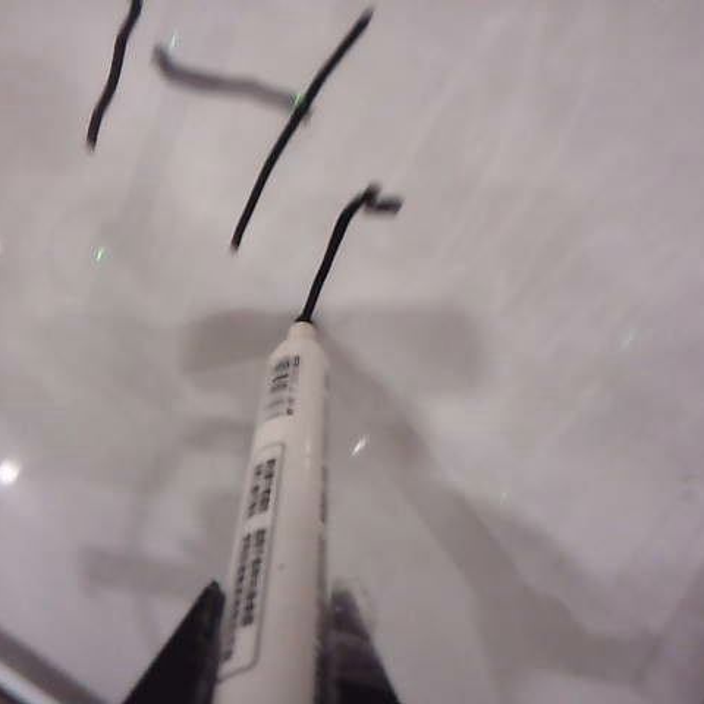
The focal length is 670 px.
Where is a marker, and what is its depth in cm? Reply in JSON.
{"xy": [283, 486], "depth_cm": 10.8}
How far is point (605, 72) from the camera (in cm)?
13.7
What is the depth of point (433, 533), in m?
0.194
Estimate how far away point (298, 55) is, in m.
0.154
